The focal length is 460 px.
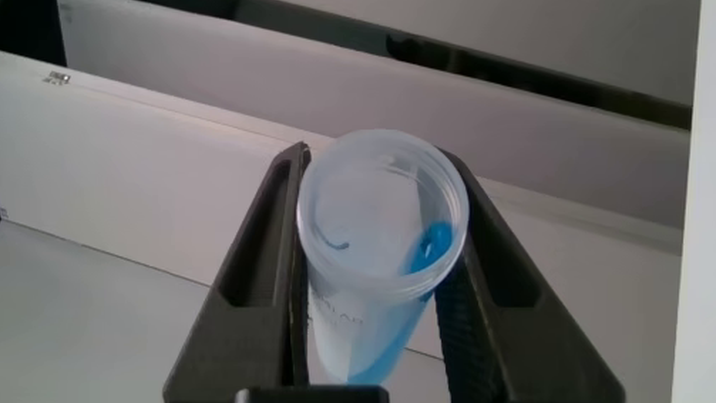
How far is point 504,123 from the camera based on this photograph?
994 mm

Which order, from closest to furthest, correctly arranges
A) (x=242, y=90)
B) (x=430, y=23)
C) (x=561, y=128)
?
1. (x=561, y=128)
2. (x=242, y=90)
3. (x=430, y=23)

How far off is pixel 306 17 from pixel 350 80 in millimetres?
558

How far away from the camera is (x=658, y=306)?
83.4 cm

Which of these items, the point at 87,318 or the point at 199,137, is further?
the point at 87,318

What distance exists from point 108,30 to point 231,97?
1.118 feet

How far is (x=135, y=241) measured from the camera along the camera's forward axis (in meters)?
1.07

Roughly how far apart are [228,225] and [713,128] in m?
0.84

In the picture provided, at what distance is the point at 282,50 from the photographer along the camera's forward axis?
998mm

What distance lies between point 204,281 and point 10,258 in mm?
497

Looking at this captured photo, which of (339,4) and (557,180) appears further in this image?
(339,4)

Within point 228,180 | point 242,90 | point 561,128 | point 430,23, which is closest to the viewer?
point 228,180

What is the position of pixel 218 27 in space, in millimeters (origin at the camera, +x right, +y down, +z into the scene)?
(-315, -393, 999)

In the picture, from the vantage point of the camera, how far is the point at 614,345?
0.90 metres

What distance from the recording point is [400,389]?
0.97 meters

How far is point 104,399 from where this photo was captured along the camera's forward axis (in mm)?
1019

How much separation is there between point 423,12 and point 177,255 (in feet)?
3.23

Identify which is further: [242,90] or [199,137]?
[242,90]

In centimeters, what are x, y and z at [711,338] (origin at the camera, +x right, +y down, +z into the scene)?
(19.7, 7.6, 27.7)

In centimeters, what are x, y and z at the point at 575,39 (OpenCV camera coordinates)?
(63.4, -47.6, 137.2)

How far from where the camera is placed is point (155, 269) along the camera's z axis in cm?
110.3

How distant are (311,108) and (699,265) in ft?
2.81

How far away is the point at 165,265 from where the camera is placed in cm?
109.7
